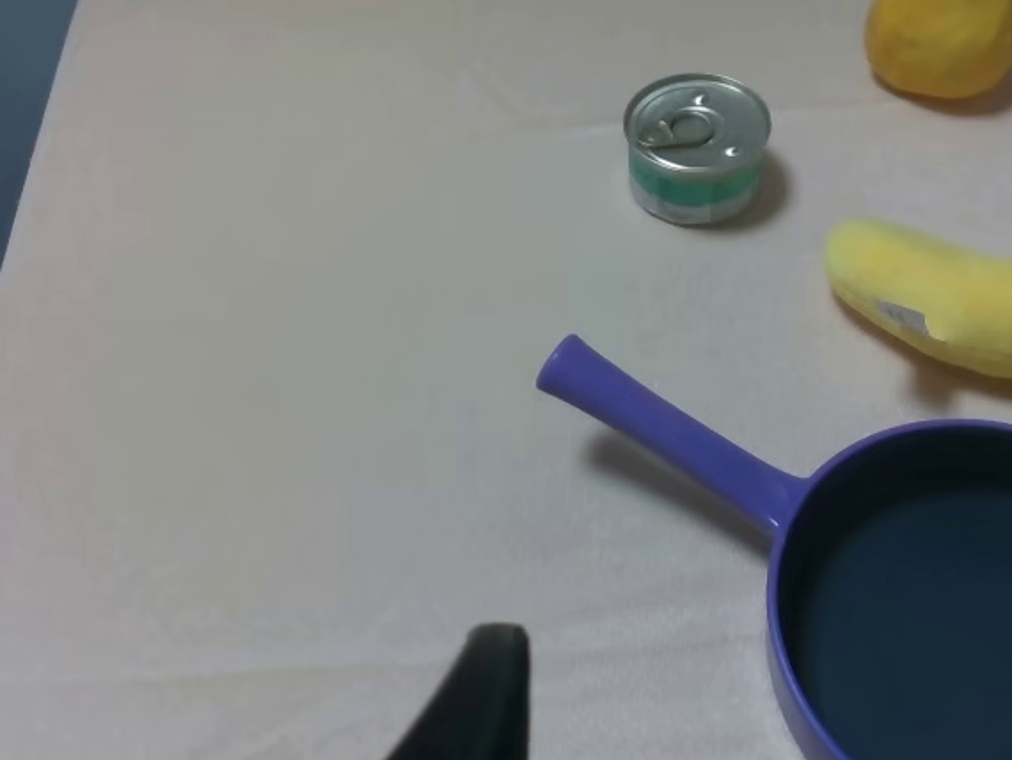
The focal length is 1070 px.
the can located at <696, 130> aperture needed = 2.3 inches.
